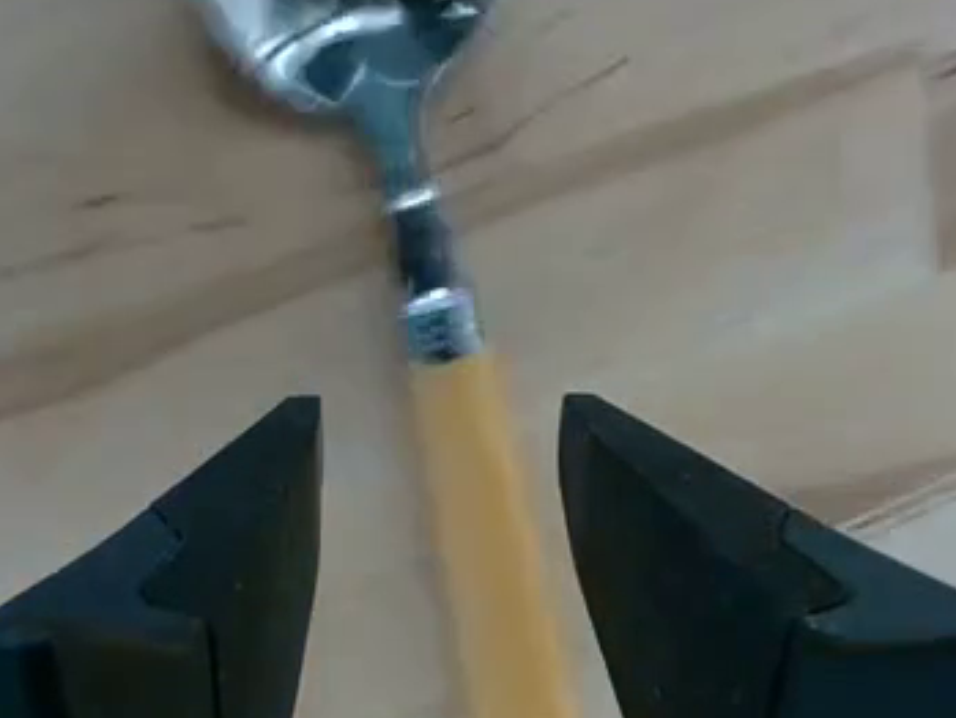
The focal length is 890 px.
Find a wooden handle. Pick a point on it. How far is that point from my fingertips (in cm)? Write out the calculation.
Where the fingertips would meet: at (453, 440), depth: about 11.0 cm
Wooden handle: at (483, 519), depth: about 15.2 cm
Ahead = object depth - fingertip depth = 15.2 - 11.0 = 4.2 cm
Right of the fingertips: about 0.9 cm
Down from the fingertips: about 2.1 cm
Distance = sqrt(ahead^2 + right^2 + down^2) = sqrt(4.2^2 + 0.9^2 + 2.1^2) = 4.8 cm
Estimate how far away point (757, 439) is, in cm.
16.6
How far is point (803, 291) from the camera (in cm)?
16.1
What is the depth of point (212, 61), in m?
0.124
